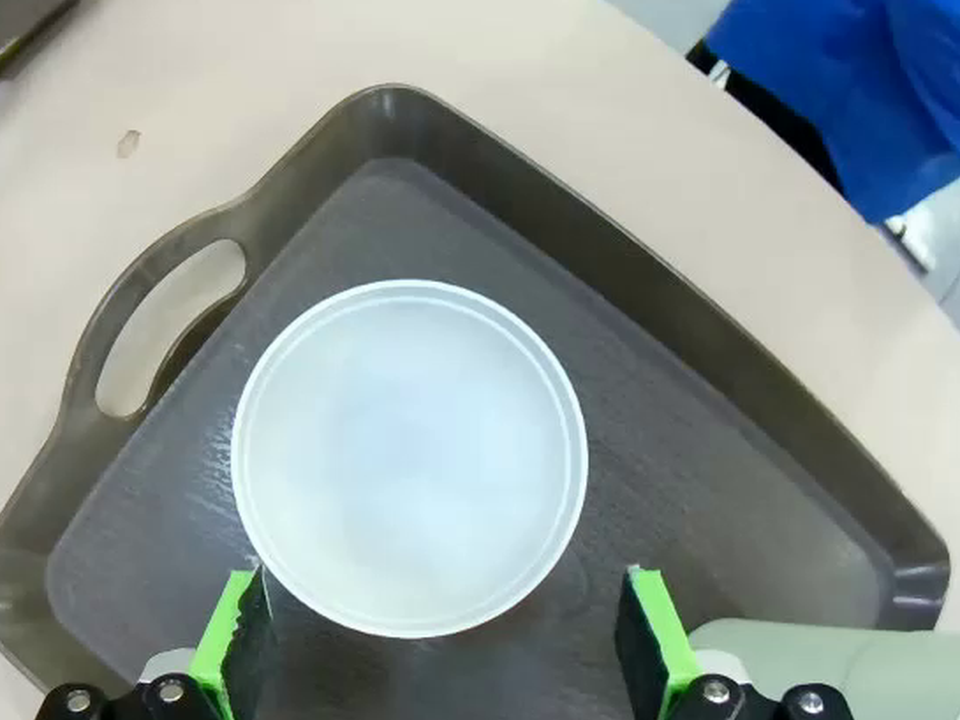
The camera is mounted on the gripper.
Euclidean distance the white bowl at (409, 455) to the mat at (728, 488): 14.7 centimetres
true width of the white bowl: 11.4 centimetres
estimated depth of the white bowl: 24.2 centimetres
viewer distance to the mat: 27.0 centimetres
